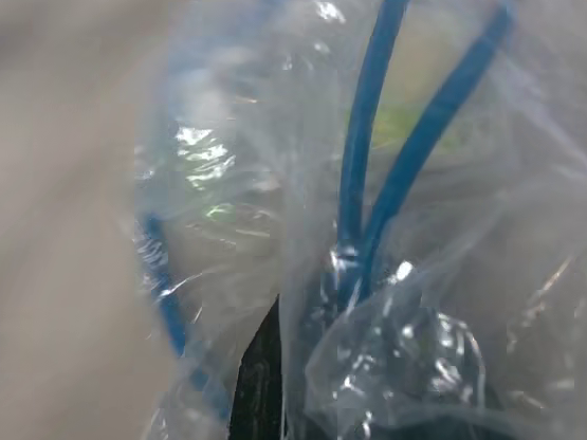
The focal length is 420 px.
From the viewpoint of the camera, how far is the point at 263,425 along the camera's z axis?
62 millimetres

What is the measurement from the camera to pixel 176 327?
11.4 centimetres

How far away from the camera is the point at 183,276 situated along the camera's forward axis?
119 mm

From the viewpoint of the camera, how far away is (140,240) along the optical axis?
0.14 m

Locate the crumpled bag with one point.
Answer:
(387,233)

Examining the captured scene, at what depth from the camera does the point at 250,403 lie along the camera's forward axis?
0.213 feet

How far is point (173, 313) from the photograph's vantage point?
11.6 centimetres
